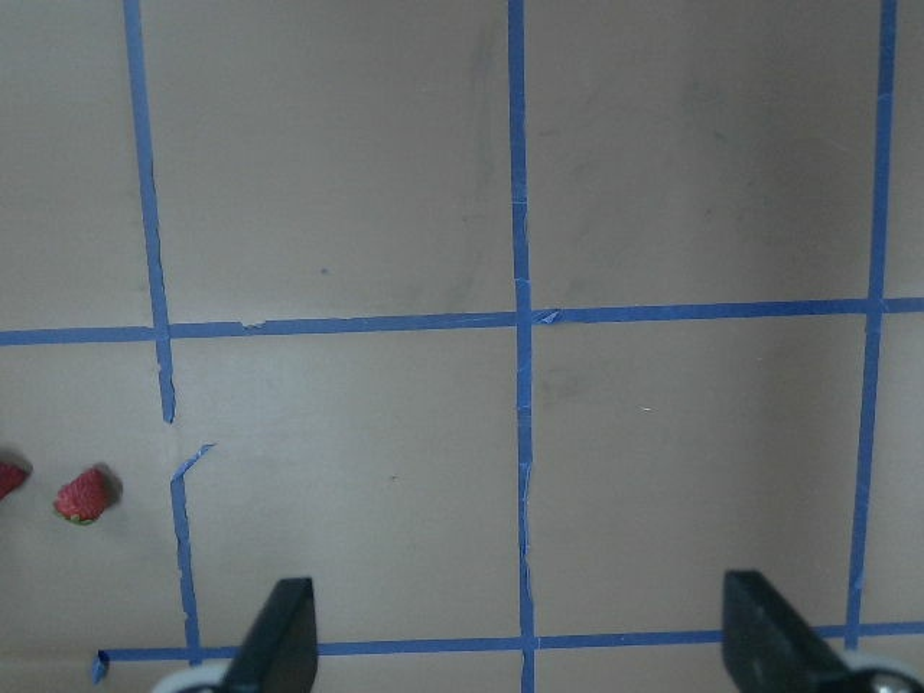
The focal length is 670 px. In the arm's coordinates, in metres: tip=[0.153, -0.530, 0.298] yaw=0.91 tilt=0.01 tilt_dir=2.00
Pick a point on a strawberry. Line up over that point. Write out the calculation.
Strawberry: pixel (81, 501)
Going straight down, the gripper lands at: (483, 393)
Offset right in the picture ≈ -0.268 m
Offset up in the picture ≈ -0.064 m
Picture right, in the arm's axes = (cos(yaw), sin(yaw)) = (cos(0.91), sin(0.91)) = (0.614, 0.790)
Picture up, in the arm's axes = (-sin(yaw), cos(yaw)) = (-0.790, 0.614)
Move = offset right × picture right + offset up × picture up = -0.268 × (0.614, 0.790) + (-0.064) × (-0.790, 0.614) = (-0.114, -0.251) m
New position = tip + move = (0.153, -0.530) + (-0.114, -0.251) = (0.039, -0.781) m
Distance to move = √((-0.114)² + (-0.251)²) = 0.276 m
Lined up before the move (within 0.02 m)? 0.276 ≥ 0.02, so no
